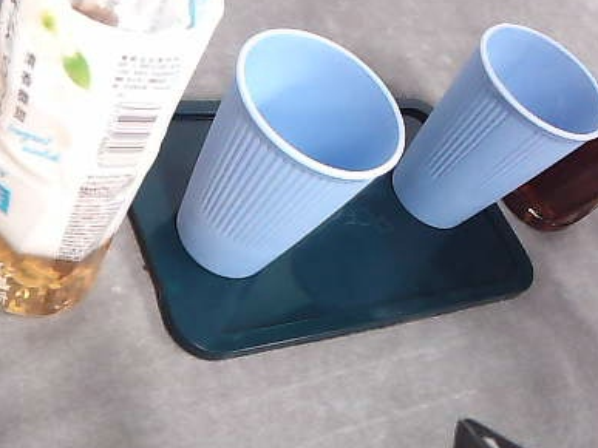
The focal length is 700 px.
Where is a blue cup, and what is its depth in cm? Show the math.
Pixel: (308, 128)
Endpoints: (252, 274), (342, 48)
Span in pixels = sqrt((342 - 252)^2 + (274 - 48)^2) = 243 px
Actual span ≈ 12.5 cm
Distance = focal length * actual span / span in pixels = 700 * 12.5 / 243 = 36.0 cm
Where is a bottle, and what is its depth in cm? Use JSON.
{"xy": [112, 8], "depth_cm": 21.0}
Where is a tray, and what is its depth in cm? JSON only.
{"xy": [376, 268], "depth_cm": 43.9}
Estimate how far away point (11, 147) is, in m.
0.249
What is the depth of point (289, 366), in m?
0.383
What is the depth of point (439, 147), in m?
0.434
